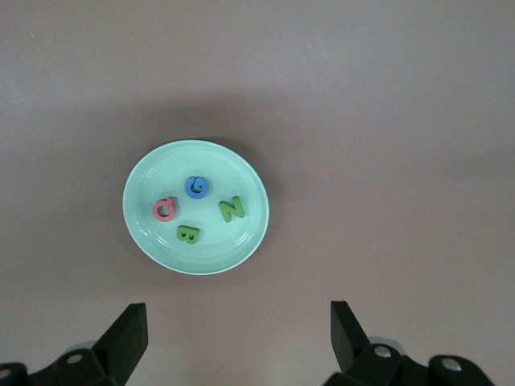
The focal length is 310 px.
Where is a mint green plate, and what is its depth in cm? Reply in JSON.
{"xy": [226, 244], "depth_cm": 45.8}
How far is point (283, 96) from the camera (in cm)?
39.8
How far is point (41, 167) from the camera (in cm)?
43.1
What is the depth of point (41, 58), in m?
0.386
